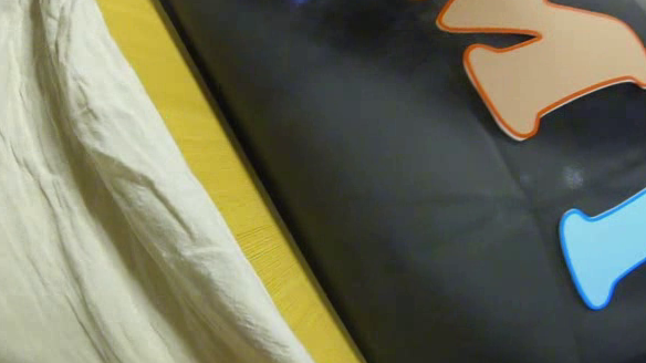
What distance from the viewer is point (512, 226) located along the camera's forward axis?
0.44 m

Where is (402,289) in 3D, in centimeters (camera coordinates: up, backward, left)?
(-17.5, -48.4, -11.7)

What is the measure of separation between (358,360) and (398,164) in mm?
358

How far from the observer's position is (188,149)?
43.1cm

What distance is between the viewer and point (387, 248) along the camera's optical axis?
19.14 inches

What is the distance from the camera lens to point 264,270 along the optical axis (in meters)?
0.43

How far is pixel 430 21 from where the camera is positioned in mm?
450

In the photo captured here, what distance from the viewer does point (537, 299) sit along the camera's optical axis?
42.9 centimetres

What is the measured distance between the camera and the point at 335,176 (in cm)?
50.0

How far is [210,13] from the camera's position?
52.7 centimetres

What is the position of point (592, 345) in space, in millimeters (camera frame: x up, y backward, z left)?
(-272, -399, -452)

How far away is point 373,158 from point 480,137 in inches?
6.00

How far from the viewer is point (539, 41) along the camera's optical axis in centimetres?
40.2

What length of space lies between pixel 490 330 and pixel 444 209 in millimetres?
224

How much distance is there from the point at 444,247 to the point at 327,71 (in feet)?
1.06

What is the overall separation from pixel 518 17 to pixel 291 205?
46.8 centimetres

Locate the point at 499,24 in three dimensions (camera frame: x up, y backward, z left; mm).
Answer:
(268, -414, -239)

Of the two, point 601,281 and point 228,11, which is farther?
point 228,11

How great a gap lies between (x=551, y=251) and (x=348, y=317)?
0.34 metres
